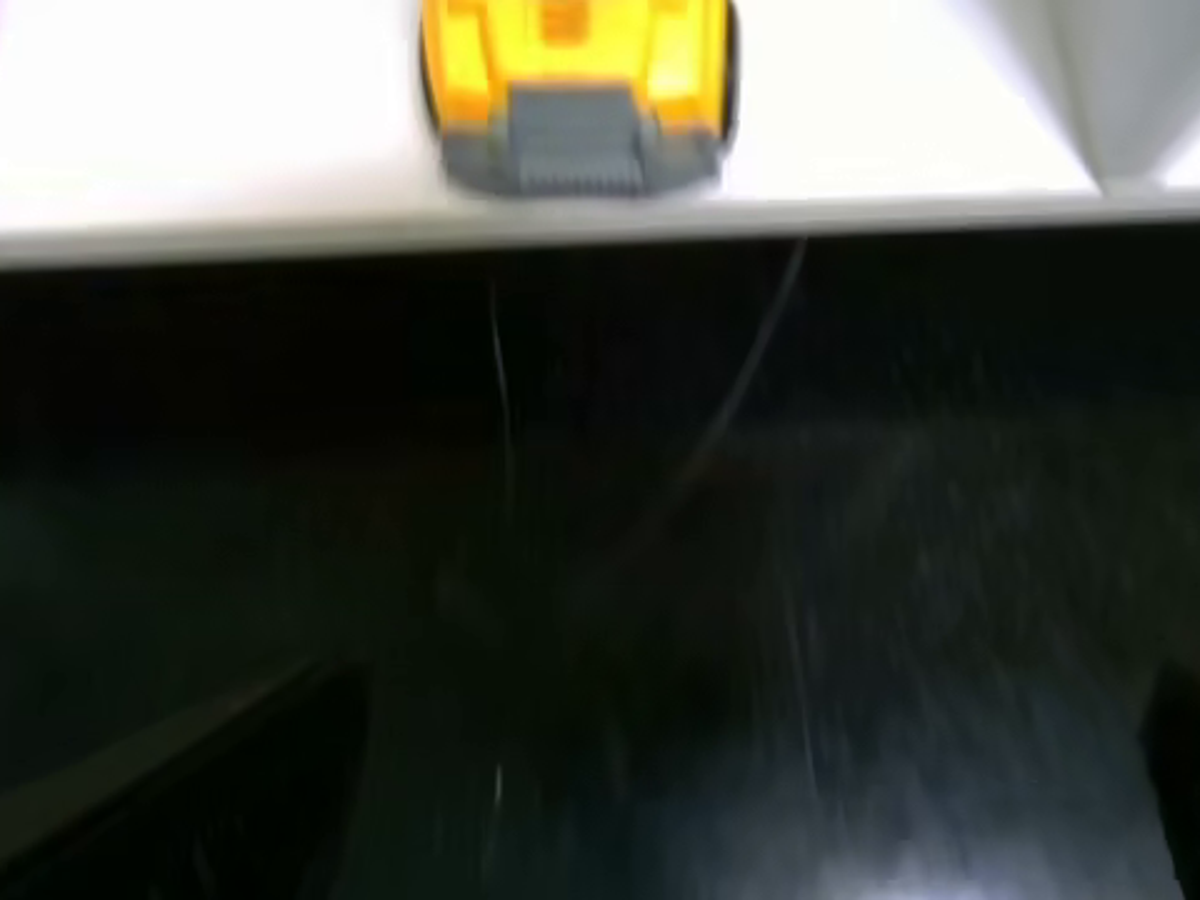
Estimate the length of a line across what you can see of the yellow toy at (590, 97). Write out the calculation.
Real size ~ 6.3 cm
Endpoints: (426, 97), (733, 97)
Size in the image = 733 - 426 = 307 px
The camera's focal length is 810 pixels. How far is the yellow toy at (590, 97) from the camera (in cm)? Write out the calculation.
Depth = focal length * real size / size in the image = 810 * 6.3 / 307 = 16.6 cm
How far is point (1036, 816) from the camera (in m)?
0.23
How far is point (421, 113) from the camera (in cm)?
19.9
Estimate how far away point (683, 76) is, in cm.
15.6
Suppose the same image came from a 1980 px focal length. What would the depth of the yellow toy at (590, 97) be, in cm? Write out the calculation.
Depth = focal length * real size / size in the image = 1980 * 6.3 / 307 = 40.6 cm
